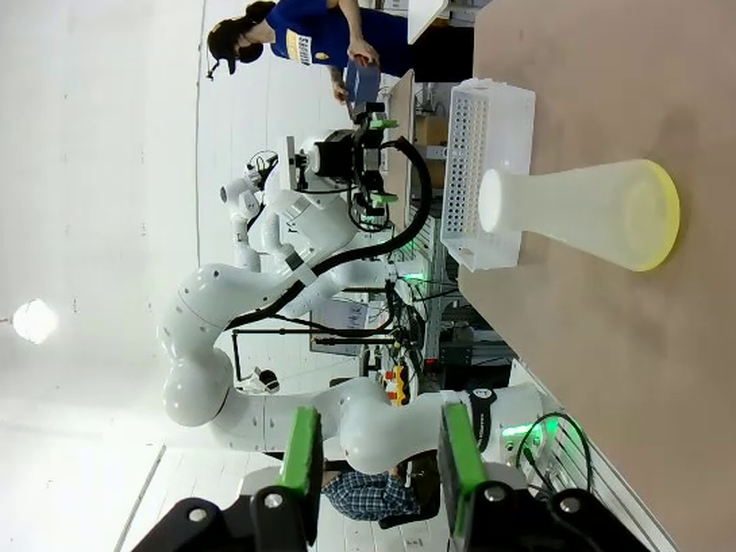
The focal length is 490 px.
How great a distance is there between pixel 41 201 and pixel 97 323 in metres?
1.44

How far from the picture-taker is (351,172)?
66.9cm

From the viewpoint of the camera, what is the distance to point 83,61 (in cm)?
392.9

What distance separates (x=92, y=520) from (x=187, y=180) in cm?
317.8

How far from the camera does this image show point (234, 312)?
820 mm

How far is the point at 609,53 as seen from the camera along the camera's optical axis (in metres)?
0.46

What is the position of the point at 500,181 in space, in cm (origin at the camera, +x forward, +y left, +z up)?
(37.5, -10.5, 7.6)

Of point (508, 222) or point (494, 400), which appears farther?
point (494, 400)

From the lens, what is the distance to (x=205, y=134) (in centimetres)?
441.6

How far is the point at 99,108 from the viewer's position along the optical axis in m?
4.11

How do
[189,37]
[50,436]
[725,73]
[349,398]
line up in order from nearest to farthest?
[725,73], [349,398], [50,436], [189,37]

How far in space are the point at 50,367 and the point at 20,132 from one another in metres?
2.61

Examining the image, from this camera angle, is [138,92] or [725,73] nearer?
[725,73]

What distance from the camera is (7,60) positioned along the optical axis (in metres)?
3.70

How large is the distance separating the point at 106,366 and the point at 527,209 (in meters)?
5.46

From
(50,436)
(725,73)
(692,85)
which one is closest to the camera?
(725,73)

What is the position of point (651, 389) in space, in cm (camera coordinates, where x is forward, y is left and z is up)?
(39.6, -26.7, -10.3)

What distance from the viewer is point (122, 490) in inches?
125.05

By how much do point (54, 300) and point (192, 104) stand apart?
100.20 inches

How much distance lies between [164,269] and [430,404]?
14.350 ft

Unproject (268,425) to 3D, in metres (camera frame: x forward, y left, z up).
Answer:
(0.846, 0.182, -0.272)

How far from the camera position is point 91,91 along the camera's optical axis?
4.04 m

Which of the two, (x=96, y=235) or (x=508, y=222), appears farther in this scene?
(x=96, y=235)
